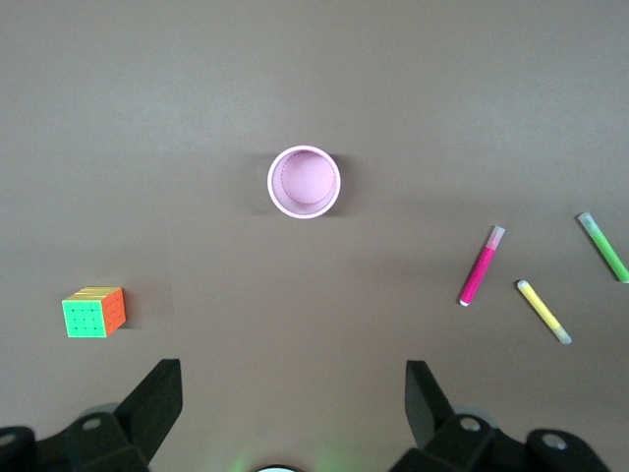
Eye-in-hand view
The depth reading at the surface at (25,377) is 65.7 cm.
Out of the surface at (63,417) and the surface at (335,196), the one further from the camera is the surface at (63,417).
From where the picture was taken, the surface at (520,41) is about 51.9 cm away.
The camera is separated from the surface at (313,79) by 53.6 cm.
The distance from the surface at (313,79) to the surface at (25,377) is 69.5 cm.
